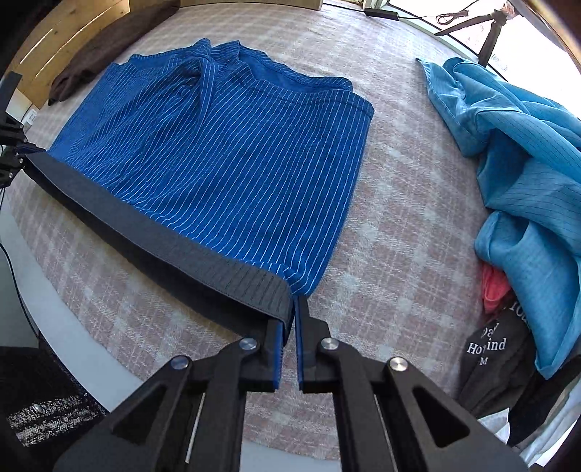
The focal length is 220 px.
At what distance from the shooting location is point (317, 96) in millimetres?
172

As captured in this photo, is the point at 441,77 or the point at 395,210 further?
the point at 441,77

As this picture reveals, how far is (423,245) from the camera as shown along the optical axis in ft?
0.51

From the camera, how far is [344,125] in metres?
0.16

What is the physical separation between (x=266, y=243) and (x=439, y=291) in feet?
0.47

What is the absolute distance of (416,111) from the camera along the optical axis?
0.18m

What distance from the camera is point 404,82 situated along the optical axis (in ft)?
0.64

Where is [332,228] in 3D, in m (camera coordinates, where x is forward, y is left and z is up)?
(0.148, -0.027, 0.009)

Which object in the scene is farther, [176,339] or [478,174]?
[478,174]

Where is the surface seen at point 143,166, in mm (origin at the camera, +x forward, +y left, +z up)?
(156, 129, 66)

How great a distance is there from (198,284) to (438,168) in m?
0.23

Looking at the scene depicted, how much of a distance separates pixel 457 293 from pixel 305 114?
0.668ft

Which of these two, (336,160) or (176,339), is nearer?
(176,339)

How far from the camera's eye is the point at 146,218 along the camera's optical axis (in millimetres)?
138

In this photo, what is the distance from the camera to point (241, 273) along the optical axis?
12.6cm

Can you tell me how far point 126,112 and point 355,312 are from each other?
0.30 metres

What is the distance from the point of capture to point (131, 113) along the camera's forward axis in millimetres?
167
